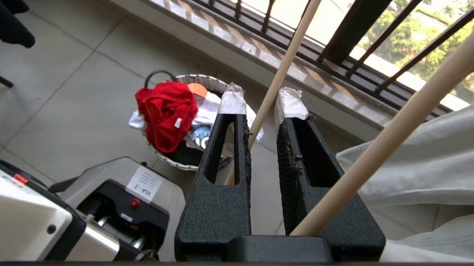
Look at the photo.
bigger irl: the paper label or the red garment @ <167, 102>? the red garment
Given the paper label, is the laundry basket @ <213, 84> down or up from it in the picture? up
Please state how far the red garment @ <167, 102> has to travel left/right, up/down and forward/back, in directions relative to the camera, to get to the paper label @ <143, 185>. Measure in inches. left by 3.8 in; down by 11.3 in; forward by 1.8 in
